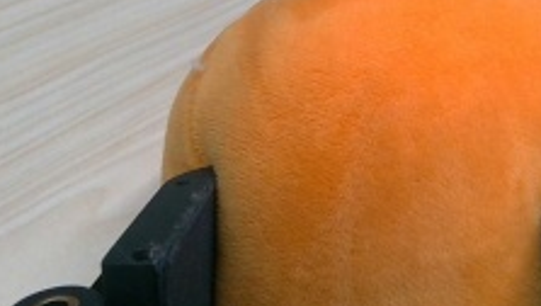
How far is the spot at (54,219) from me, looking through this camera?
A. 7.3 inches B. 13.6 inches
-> A. 7.3 inches
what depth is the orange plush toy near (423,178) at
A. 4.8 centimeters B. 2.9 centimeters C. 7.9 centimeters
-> C. 7.9 centimeters
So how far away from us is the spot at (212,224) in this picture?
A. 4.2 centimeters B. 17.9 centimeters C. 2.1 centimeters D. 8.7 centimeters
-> D. 8.7 centimeters
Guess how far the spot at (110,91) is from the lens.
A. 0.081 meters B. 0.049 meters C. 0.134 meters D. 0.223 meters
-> D. 0.223 meters
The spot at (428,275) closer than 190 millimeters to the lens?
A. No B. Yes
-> B. Yes
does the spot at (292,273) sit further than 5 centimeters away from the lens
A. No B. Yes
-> B. Yes
